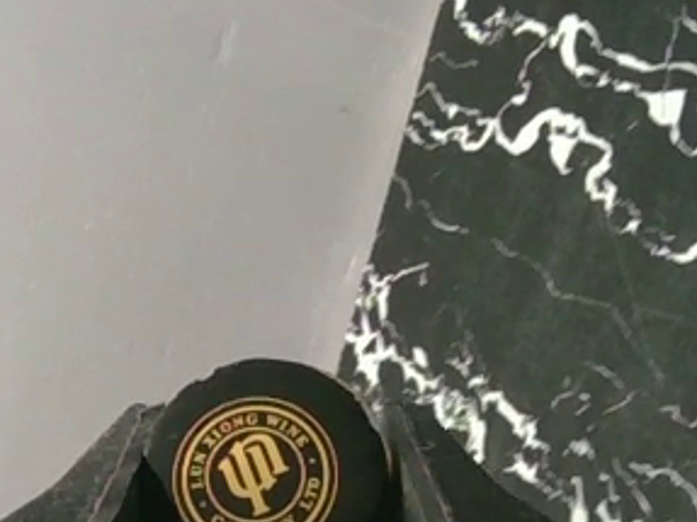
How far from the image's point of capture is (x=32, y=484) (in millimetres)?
592

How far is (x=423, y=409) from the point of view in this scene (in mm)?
525

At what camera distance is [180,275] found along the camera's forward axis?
58.0 cm

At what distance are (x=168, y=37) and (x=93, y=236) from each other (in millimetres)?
112

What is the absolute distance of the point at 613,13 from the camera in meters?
0.434

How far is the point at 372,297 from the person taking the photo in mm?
592

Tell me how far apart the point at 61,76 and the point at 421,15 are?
0.631 feet

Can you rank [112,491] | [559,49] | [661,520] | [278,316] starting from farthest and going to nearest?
[278,316], [559,49], [661,520], [112,491]

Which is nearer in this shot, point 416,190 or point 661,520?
point 661,520

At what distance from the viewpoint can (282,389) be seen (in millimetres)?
122

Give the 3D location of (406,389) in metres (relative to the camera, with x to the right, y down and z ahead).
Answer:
(0.029, 0.066, 0.541)

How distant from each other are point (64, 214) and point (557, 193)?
25.5 centimetres

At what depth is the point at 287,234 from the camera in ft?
1.951

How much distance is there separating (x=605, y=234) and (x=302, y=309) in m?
0.236

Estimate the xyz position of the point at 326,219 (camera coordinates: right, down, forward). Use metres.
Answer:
(-0.013, -0.023, 0.599)

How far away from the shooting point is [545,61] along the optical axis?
471 mm

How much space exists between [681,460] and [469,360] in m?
0.141

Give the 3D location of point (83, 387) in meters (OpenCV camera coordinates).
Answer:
(-0.149, 0.071, 0.583)

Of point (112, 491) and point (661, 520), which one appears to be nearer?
point (112, 491)

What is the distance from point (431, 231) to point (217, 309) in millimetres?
135

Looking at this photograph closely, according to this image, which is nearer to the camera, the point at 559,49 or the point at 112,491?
the point at 112,491

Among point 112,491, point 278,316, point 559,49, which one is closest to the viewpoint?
point 112,491

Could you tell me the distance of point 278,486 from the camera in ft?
0.384
